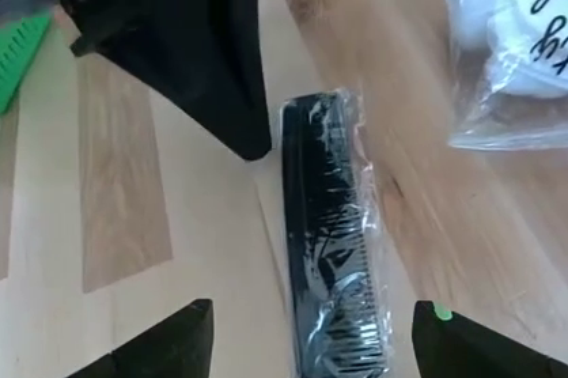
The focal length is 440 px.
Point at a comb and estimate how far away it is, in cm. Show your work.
Position in the image: (333, 295)
Edge pixels: (286, 245), (363, 236)
Apparent size = sqrt((363 - 286)^2 + (245 - 236)^2) = 78 px
Actual size ≈ 3.0 cm
Distance = focal length * actual size / apparent size = 440 * 3.0 / 78 = 16.9 cm
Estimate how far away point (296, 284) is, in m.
0.166
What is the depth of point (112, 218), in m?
0.213
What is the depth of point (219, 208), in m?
0.194
